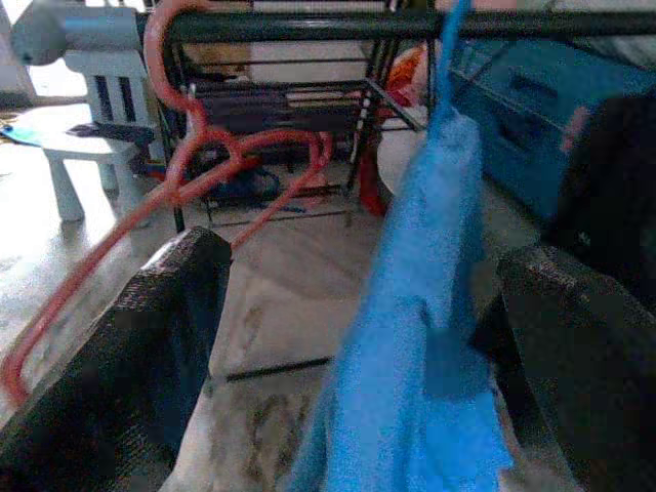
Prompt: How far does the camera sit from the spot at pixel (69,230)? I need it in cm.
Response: The depth is 138.3 cm.

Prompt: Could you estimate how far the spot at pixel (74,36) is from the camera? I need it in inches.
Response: The depth is 8.0 in.

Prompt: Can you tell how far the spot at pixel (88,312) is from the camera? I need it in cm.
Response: Somewhere near 111.4 cm.

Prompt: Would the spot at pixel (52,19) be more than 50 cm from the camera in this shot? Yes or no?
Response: no

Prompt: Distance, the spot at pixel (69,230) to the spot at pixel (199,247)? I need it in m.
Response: Close to 1.549 m.

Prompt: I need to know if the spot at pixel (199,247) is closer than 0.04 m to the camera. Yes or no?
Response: no

